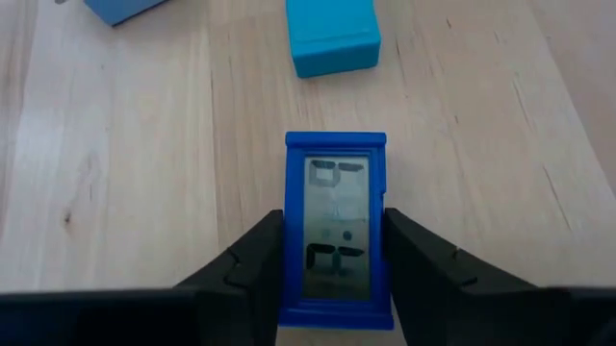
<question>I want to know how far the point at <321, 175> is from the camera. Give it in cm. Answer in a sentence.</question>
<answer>The camera is 10.0 centimeters from the point at <321, 175>.</answer>
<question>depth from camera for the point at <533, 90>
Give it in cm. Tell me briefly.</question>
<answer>Looks like 11.8 centimeters.</answer>
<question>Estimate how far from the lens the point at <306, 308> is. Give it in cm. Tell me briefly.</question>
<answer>Roughly 8.9 centimeters from the viewpoint.</answer>
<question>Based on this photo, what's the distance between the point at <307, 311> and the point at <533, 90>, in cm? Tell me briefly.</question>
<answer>Roughly 11.5 centimeters.</answer>
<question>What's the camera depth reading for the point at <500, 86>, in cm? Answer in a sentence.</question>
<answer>It's 12.0 centimeters away.</answer>
